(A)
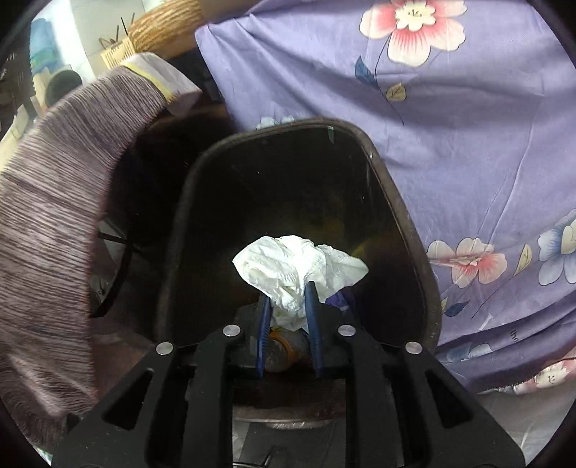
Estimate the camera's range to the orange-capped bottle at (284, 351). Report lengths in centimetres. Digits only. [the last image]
27.4

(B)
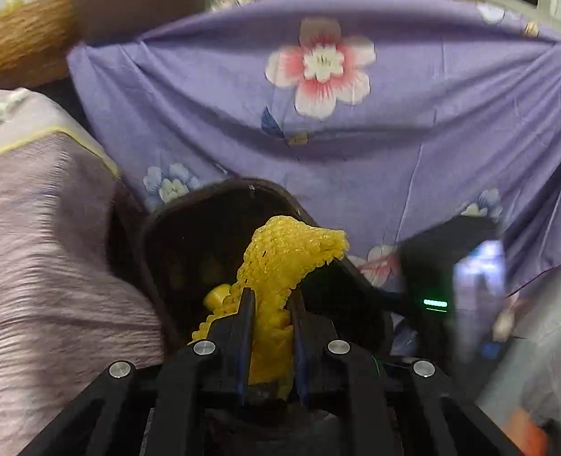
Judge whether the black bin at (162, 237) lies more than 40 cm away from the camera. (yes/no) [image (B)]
no

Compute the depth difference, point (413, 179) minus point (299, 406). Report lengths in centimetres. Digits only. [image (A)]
22.7

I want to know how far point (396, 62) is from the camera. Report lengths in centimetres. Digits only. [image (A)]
19.2

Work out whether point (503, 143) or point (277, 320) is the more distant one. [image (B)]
point (503, 143)

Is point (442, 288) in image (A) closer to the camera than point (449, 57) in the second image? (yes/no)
no

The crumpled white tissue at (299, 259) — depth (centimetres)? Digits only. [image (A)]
14.9

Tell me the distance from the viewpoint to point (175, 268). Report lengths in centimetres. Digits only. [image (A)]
17.7

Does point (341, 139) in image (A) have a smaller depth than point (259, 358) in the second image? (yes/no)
no

